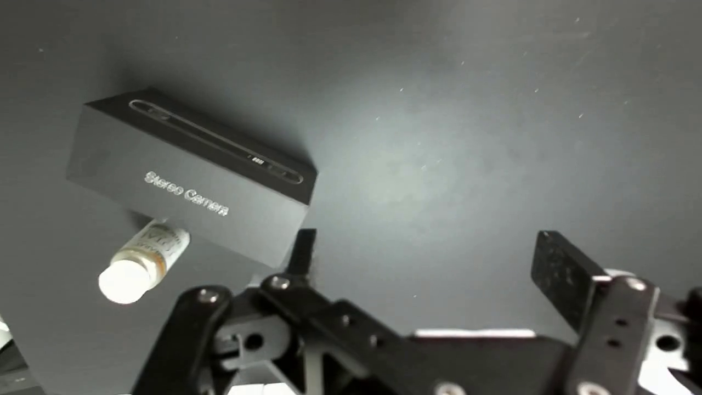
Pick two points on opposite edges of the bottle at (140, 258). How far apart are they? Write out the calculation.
Physical size ≈ 5.2 cm
Opposite edges: (125, 243), (162, 280)
Size in the image = √((162 − 125)² + (280 − 243)²) = 52 px
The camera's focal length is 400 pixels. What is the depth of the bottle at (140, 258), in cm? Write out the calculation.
Depth = focal length × physical size / size in the image = 400 × 5.2 / 52 = 40.0 cm
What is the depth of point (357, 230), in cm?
48.4
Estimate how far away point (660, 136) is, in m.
0.437
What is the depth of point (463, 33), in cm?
39.9
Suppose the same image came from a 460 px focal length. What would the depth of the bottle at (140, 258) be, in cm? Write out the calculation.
Depth = focal length × physical size / size in the image = 460 × 5.2 / 52 = 46.0 cm
